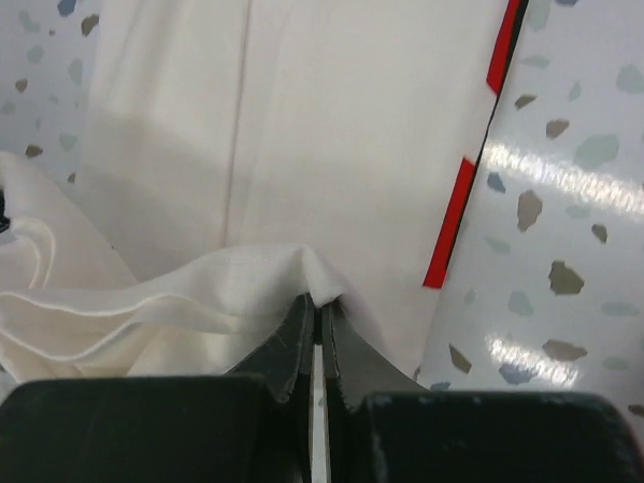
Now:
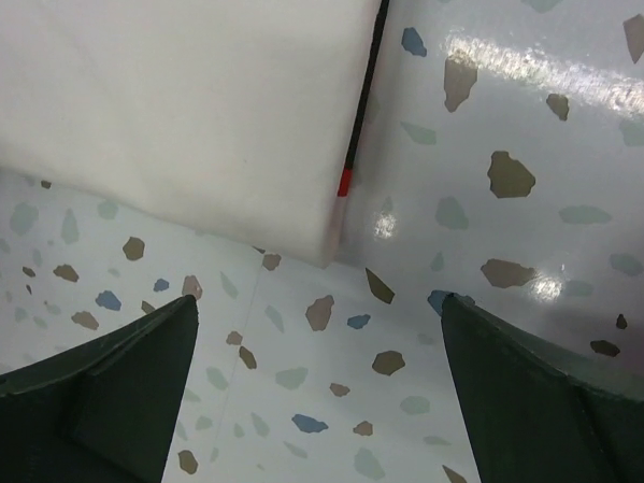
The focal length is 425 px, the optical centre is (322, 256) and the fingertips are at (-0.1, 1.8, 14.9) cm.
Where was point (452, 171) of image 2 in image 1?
[521, 273]
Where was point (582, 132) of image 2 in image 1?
[618, 251]
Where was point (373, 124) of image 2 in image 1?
[462, 237]
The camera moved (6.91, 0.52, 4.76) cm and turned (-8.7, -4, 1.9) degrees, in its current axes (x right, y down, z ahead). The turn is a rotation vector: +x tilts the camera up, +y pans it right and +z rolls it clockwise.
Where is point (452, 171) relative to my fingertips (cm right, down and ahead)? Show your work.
Same point in image 1: (521, 273)
Lens distortion: small
Without the rotation = (521, 273) rotated by (8.7, 4, -1.9) degrees = (559, 200)
Disparity in x = 559 - 452 = 107 px
Pixels from centre = 559 - 322 = 237 px
Depth = (focal length × move right - pixels from centre × move ahead) / disparity = (425 × 6.91 - 237 × 4.76) / 107 = (2936.75 - 1128.12) / 107 = 1808.63 / 107 = 16.9 cm
Right of the camera = (x - centre x) × depth / focal length = (452 - 322) × 16.9 / 425 = 5.2 cm
Down from the camera = (y - centre y) × depth / focal length = (171 - 256) × 16.9 / 425 = -3.4 cm
Offset = (right, down, depth) - fingertips = (5.2, -3.4, 16.9) - (-0.1, 1.8, 14.9) = (5.3, -5.2, 2.0) cm
Would the fingertips close on that exact spot? no
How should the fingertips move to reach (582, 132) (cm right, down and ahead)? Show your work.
Same point in image 1: (618, 251)
Lens distortion: small
Without the rotation = (618, 251) rotated by (8.7, 4, -1.9) degrees = (668, 173)
Disparity in x = 668 - 582 = 86 px
Pixels from centre = 668 - 322 = 346 px
Depth = (focal length × move right - pixels from centre × move ahead) / disparity = (425 × 6.91 - 346 × 4.76) / 86 = (2936.75 - 1646.96) / 86 = 1289.79 / 86 = 15.0 cm
Right of the camera = (x - centre x) × depth / focal length = (582 - 322) × 15.0 / 425 = 9.2 cm
Down from the camera = (y - centre y) × depth / focal length = (132 - 256) × 15.0 / 425 = -4.4 cm
Offset = (right, down, depth) - fingertips = (9.2, -4.4, 15.0) - (-0.1, 1.8, 14.9) = (9.3, -6.2, 0.1) cm
Would the fingertips close on that exact spot? no
